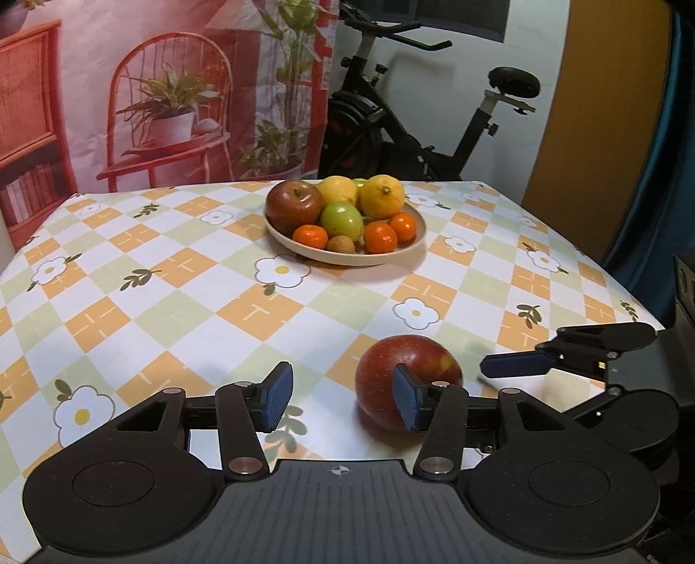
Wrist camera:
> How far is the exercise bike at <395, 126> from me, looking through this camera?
48 in
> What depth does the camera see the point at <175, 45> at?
23 in
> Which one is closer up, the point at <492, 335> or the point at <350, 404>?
The point at <350, 404>
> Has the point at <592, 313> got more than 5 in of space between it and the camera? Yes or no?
Yes
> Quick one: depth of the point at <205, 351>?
9 in
